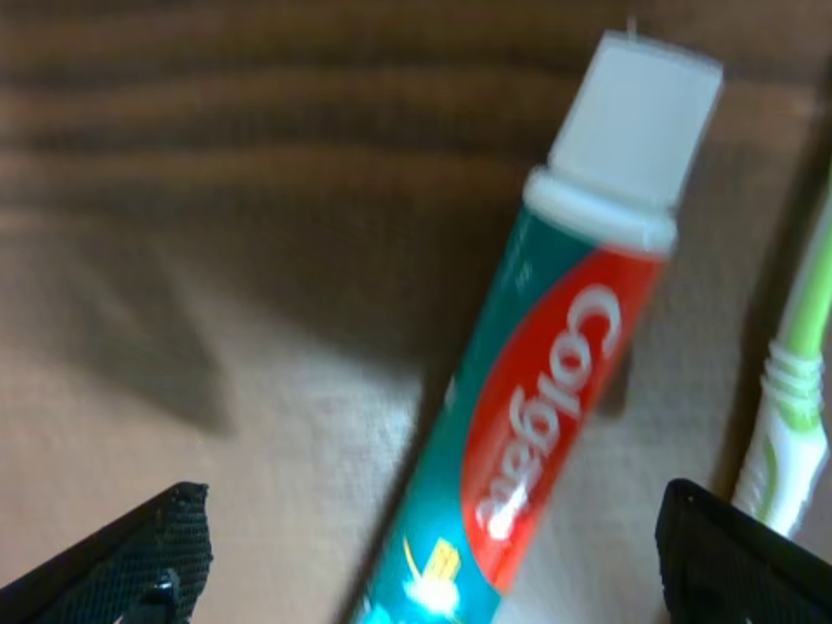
<question>In the image, which vertical direction moves the gripper toward the toothpaste tube?</question>
<answer>up</answer>
<question>Is the toothpaste tube hovering to the left of the claw? Yes or no?</question>
<answer>no</answer>
